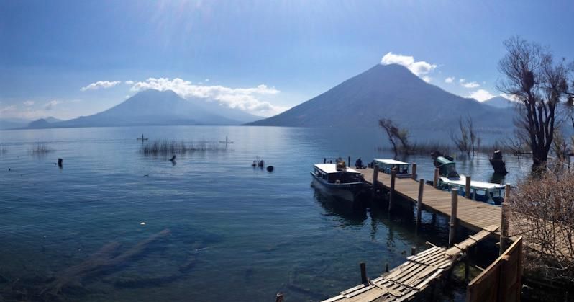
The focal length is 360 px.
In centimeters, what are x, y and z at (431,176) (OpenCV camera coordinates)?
(1877, 329, 4700)

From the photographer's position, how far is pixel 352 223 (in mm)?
27447

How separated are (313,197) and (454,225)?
18.5m

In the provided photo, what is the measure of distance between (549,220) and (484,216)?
9327 mm

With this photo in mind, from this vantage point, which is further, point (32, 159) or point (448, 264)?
point (32, 159)

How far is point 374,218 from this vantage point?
28.7m

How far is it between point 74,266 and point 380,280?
1542 cm

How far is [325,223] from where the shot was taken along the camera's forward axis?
2735 cm

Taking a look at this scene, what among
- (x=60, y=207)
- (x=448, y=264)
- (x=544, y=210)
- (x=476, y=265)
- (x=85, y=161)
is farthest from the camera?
(x=85, y=161)

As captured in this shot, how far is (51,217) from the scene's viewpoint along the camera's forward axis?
2830cm

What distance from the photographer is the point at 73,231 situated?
81.1 feet

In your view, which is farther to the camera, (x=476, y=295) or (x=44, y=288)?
(x=44, y=288)

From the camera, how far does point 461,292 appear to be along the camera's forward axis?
15.5 m

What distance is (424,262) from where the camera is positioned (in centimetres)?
1533

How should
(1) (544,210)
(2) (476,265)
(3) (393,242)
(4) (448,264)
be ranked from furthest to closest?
(3) (393,242) → (2) (476,265) → (4) (448,264) → (1) (544,210)

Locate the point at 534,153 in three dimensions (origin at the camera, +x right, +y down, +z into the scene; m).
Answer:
(31.78, 0.29, 46.44)

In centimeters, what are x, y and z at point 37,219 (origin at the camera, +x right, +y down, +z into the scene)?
(-1920, 525, 2771)

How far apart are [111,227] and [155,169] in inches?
1271

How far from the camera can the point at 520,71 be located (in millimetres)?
43014

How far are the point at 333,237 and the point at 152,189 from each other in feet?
79.2

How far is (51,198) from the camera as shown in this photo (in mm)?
35117

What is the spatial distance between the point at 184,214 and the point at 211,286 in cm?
1363

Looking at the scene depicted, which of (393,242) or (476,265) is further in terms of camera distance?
(393,242)
